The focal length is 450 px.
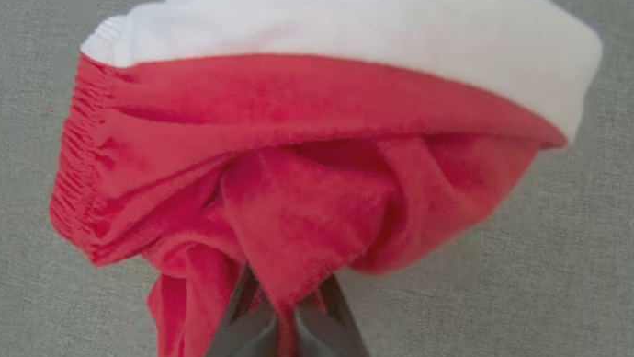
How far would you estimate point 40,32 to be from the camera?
0.262 meters

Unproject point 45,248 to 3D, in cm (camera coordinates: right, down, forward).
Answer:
(-14.5, 3.8, 23.4)

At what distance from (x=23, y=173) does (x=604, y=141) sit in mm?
291

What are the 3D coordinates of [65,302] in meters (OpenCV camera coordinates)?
(-0.132, 0.065, 0.228)

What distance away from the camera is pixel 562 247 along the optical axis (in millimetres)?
192

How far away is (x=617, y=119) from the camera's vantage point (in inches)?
7.86

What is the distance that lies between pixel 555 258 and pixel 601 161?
0.046 m

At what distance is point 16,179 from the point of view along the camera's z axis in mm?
245

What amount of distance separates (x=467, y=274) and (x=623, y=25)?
0.134 metres

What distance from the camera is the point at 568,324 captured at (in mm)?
185

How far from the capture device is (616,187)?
0.635 feet

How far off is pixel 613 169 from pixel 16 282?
29.9 cm

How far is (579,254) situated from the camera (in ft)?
0.624

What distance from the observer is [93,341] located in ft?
0.730

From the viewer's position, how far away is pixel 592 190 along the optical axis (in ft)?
0.639

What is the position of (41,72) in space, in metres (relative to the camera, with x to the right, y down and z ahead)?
(-0.158, -0.061, 0.255)
